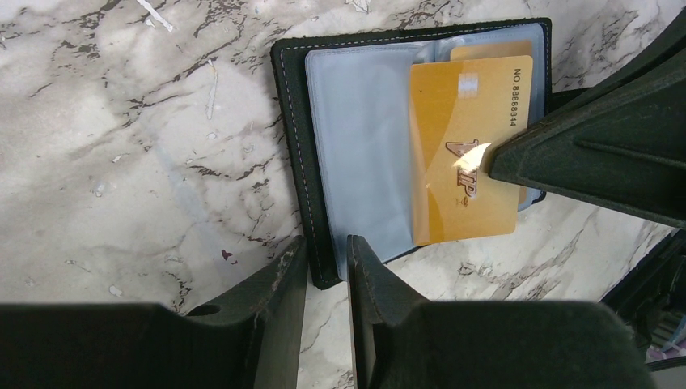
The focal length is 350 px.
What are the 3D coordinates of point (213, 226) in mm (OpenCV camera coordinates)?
(-51, 11, 134)

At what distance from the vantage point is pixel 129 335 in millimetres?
33

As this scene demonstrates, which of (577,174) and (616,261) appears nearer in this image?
(577,174)

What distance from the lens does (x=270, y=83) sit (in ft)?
0.432

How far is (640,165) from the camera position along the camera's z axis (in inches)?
5.70

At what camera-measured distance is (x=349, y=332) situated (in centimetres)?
17.6

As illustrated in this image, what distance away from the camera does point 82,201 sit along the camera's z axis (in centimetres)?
11.3

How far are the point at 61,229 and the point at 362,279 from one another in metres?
0.099

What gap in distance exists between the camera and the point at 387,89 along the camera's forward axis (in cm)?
14.7

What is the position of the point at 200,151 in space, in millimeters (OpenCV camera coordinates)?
(-53, -17, 126)

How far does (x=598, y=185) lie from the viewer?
0.499 feet

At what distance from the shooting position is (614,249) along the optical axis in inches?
11.14

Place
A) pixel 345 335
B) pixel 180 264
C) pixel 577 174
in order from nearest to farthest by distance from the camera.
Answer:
pixel 180 264 → pixel 577 174 → pixel 345 335

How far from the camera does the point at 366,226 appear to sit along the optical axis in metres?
0.158

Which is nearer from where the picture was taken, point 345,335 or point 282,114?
point 282,114

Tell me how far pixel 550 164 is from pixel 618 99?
34 mm

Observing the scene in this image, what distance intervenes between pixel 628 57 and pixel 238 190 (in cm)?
26.8

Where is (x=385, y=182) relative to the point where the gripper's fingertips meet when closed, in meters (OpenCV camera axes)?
(0.025, -0.026, 0.008)

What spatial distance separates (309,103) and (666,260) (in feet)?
1.211

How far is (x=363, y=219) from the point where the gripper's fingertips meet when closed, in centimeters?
1.9

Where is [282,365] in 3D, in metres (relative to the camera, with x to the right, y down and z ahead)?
(-0.017, 0.044, 0.093)

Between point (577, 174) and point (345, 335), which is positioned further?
point (345, 335)

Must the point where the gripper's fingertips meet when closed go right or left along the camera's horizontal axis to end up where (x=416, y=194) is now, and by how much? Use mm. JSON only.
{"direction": "right", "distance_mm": 40}

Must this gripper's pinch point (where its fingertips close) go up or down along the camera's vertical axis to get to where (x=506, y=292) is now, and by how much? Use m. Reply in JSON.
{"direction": "down", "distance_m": 0.042}

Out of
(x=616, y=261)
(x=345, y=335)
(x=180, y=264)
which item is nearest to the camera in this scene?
(x=180, y=264)

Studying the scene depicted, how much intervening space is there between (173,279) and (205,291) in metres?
0.013
